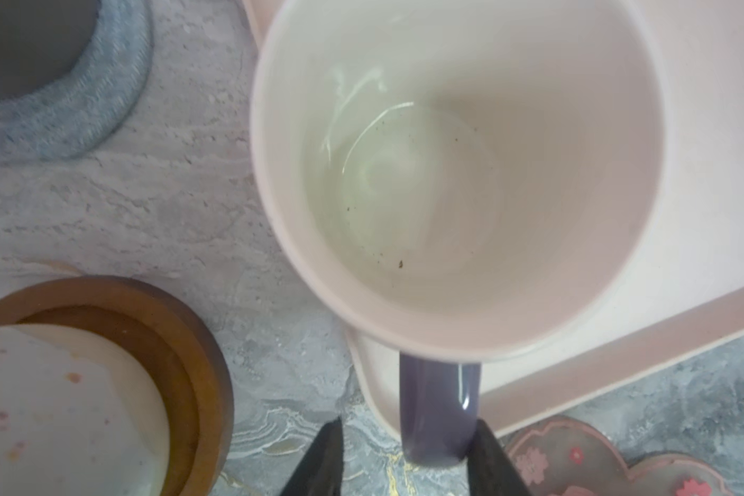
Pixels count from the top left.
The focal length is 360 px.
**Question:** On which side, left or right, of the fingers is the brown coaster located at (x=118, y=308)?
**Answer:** Left.

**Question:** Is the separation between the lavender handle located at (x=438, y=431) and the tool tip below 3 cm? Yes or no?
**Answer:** Yes.

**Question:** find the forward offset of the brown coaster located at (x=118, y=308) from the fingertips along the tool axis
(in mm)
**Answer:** About 52 mm.

